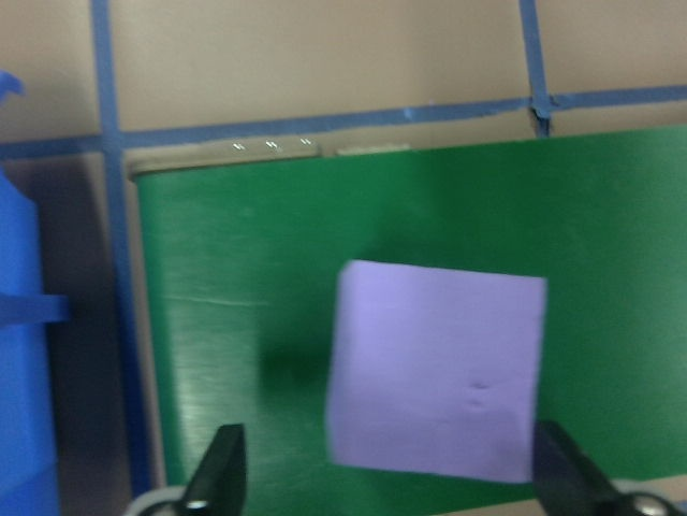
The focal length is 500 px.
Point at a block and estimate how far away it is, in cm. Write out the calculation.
Pixel: (435, 371)
Edge pixels: (425, 474), (445, 269)
Span in the image = √((445 − 425)² + (474 − 269)²) = 206 px
Physical span ≈ 7.5 cm
Depth = focal length × physical span / span in the image = 500 × 7.5 / 206 = 18.2 cm
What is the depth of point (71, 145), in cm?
26.8
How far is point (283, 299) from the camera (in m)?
0.202
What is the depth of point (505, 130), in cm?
28.2
